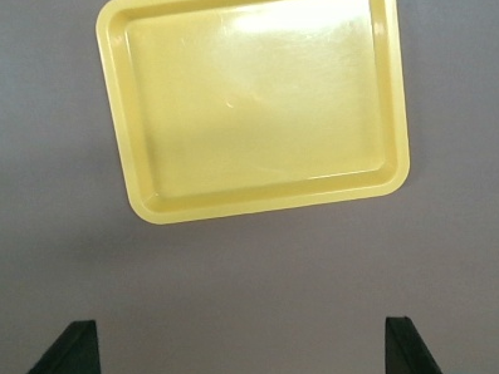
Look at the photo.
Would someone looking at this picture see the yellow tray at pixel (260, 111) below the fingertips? No.
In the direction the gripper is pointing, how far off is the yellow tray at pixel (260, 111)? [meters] Around 0.427 m.
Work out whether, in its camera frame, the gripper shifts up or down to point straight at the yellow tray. Up.
